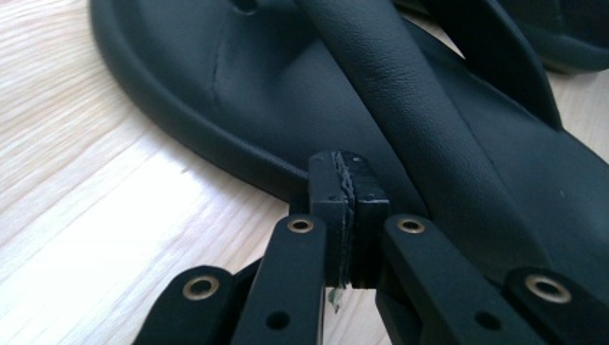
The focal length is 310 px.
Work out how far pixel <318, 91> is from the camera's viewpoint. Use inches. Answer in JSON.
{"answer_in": 5.6}
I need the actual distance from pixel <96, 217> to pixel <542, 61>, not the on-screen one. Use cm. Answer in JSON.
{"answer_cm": 27.9}
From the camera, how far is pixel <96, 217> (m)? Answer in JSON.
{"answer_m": 0.111}
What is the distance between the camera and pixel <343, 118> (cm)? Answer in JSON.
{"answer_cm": 14.0}
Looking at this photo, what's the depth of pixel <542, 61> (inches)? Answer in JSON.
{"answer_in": 8.5}
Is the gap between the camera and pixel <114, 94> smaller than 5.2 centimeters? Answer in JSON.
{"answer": false}
